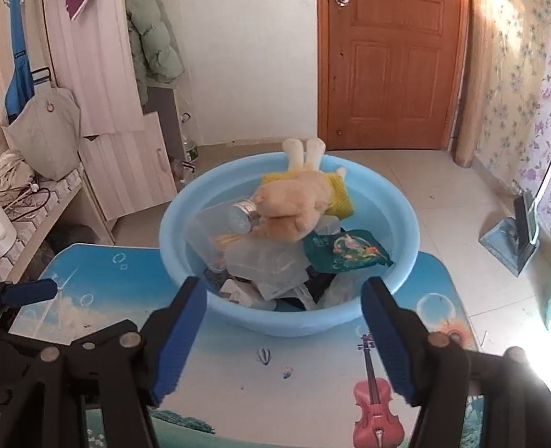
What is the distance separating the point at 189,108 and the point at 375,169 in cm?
107.8

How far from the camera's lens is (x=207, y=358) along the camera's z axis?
266 mm

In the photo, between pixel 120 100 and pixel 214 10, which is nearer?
pixel 120 100

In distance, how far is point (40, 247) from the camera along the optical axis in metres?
0.85

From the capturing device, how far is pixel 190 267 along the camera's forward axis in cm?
27.4

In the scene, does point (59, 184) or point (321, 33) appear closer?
point (59, 184)

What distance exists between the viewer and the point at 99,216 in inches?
41.80

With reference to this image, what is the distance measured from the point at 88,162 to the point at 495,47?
2.04m

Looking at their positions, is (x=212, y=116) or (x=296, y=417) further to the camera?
(x=212, y=116)

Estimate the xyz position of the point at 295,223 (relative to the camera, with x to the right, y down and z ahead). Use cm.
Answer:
(1.4, 0.0, 21.4)

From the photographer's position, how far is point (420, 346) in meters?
0.07

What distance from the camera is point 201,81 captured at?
1.41 m

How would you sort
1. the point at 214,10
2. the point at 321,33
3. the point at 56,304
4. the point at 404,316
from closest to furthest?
the point at 404,316
the point at 56,304
the point at 214,10
the point at 321,33

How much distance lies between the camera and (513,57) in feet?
3.06

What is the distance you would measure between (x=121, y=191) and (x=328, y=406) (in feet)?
3.71

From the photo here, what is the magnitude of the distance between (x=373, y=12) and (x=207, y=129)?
113.0cm

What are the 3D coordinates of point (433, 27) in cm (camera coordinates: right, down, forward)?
(86.5, -106.3, 116.9)

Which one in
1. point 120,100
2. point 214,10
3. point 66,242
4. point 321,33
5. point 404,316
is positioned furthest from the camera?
point 321,33

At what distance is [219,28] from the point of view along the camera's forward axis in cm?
122.1

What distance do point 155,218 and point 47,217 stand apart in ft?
1.96

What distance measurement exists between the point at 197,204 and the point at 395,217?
220mm

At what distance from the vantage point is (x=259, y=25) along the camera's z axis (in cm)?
122.4

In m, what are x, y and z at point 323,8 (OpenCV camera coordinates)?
(0.231, -1.062, 1.159)
